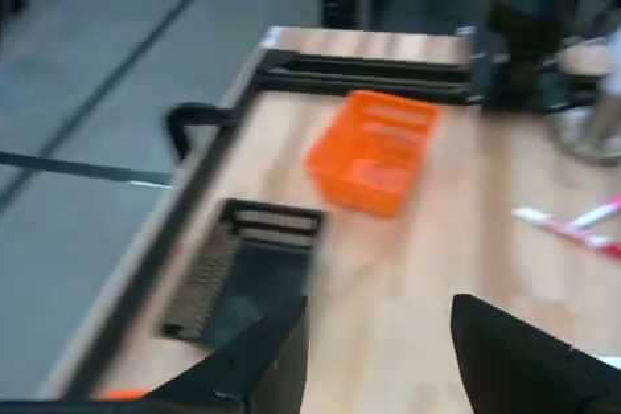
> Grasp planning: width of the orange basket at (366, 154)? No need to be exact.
To fit around the orange basket at (366, 154), the fingers should spread 12 centimetres.
